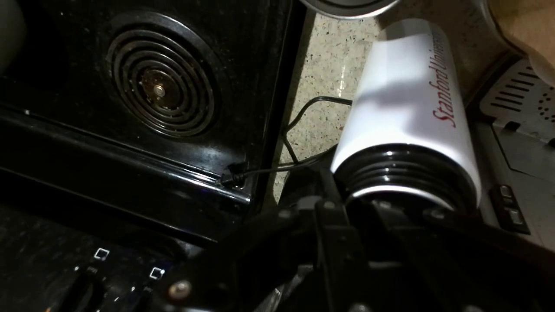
Out of the spot at pixel (82,70) and the white bottle located at (408,100), which one is the farther away?
A: the white bottle located at (408,100) B: the spot at pixel (82,70)
B
Out of the spot at pixel (364,116) and the spot at pixel (190,89), which one is the farther away?
A: the spot at pixel (190,89) B: the spot at pixel (364,116)
A
Out of the spot at pixel (484,85) and the spot at pixel (432,120), which one is the farther away?
A: the spot at pixel (432,120) B: the spot at pixel (484,85)
B
